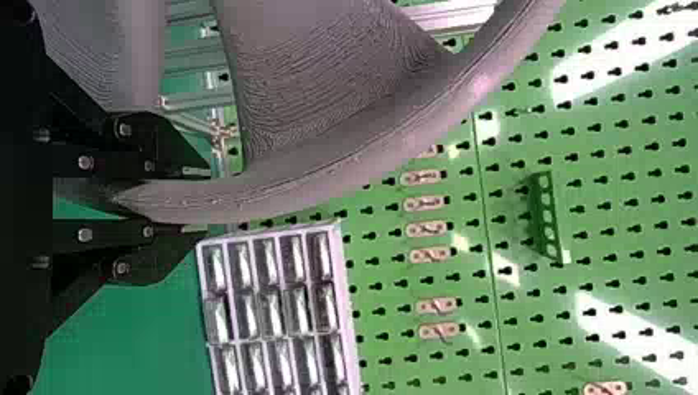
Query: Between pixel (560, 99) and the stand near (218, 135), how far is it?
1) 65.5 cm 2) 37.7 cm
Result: 1
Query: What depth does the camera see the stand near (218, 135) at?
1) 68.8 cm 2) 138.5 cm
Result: 1
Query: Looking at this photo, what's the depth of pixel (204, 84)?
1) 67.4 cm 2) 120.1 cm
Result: 1
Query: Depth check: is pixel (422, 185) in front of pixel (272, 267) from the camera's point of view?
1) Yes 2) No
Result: 2
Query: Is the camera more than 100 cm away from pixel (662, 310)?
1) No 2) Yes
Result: 1
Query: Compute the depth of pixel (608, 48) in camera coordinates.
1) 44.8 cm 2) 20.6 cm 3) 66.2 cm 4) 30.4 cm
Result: 3
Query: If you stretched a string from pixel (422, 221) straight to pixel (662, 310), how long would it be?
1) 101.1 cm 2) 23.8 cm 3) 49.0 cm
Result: 3
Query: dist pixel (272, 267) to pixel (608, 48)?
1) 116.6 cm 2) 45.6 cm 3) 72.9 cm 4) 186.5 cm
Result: 3
